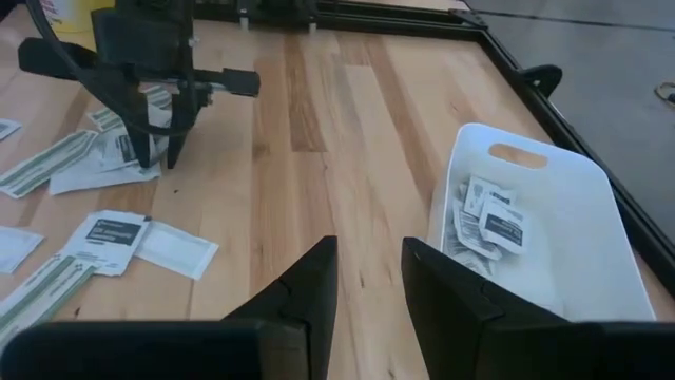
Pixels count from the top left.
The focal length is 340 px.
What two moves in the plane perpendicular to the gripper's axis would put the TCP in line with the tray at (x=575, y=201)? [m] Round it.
0.22 meters right, 0.07 meters down.

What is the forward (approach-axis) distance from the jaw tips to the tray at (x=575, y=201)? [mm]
Approximately 208 millimeters.

